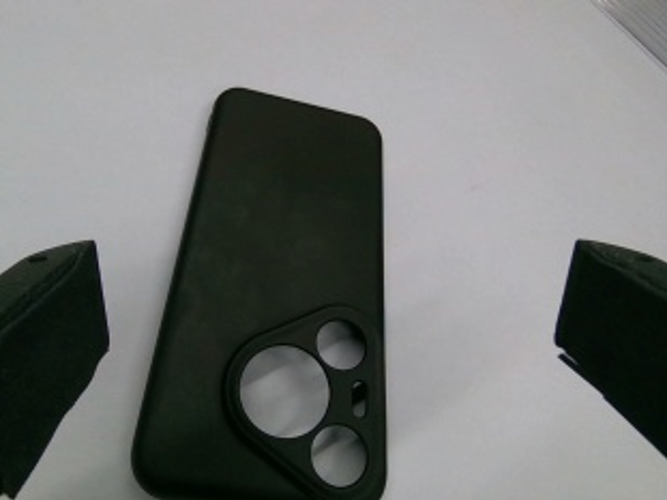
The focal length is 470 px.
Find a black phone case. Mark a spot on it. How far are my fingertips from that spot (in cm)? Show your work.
Where the fingertips would meet: pixel (342, 288), depth ≈ 11.4 cm
Black phone case: pixel (277, 273), depth ≈ 16.9 cm
Forward = object depth − fingertip depth = 16.9 − 11.4 = 5.5 cm
Right of the fingertips ≈ -1.9 cm
Down from the fingertips ≈ -0.2 cm
Straight-line distance = √(forward² + right² + down²) = √(5.5² + (-1.9)² + (-0.2)²) = 5.8 cm
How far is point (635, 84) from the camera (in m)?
0.31
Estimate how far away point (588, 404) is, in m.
0.19
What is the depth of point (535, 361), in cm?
19.1
